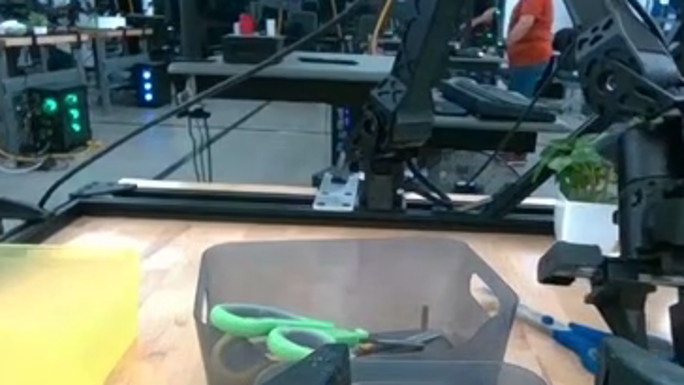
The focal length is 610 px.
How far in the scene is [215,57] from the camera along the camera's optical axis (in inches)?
52.59

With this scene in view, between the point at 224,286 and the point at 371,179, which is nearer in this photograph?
the point at 224,286

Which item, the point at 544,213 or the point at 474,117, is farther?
the point at 474,117

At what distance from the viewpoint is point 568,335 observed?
0.476m

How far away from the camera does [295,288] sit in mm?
500

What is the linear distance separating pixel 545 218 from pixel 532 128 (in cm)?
48.9

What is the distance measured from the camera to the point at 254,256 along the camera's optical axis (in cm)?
48.3

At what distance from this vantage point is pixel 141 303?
1.809ft

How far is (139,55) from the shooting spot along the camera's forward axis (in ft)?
15.473

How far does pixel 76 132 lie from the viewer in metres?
4.109

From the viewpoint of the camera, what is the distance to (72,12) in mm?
4052

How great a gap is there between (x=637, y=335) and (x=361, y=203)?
0.416 meters

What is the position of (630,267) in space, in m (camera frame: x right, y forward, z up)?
(0.212, 0.423, -0.054)

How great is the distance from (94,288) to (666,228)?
421 millimetres

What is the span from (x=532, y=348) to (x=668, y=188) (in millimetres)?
161

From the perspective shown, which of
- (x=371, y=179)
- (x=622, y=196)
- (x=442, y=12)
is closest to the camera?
(x=622, y=196)

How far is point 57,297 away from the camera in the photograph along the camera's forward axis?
489mm

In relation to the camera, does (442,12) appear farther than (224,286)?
Yes

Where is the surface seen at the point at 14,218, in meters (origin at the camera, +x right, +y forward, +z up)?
(-0.359, 0.715, -0.031)

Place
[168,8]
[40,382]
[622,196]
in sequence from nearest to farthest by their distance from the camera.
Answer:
1. [40,382]
2. [622,196]
3. [168,8]

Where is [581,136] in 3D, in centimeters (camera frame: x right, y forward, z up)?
(26.7, 66.2, 6.3)

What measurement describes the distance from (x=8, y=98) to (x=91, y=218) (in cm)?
354.9

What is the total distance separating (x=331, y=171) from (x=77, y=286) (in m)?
0.436
